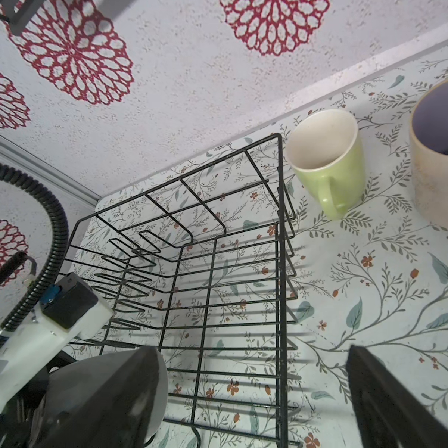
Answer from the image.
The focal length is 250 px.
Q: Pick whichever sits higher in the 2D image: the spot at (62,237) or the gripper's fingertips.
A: The spot at (62,237).
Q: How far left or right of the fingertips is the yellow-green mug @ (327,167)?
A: Right: 7.5 cm.
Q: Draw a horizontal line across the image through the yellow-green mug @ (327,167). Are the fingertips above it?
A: No.
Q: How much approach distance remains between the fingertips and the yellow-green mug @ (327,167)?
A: 19.2 cm.
